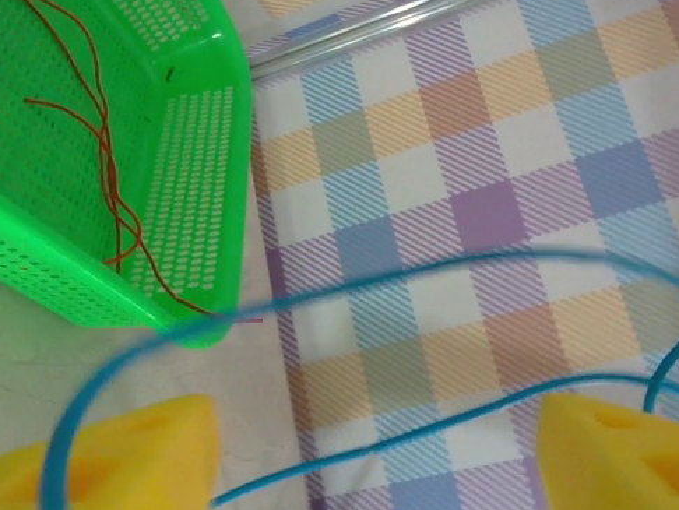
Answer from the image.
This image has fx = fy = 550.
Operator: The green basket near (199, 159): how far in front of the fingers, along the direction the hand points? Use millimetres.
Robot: 406 millimetres
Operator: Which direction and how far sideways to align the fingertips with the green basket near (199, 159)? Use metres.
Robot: left 0.158 metres
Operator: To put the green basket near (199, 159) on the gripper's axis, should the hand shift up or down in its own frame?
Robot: down
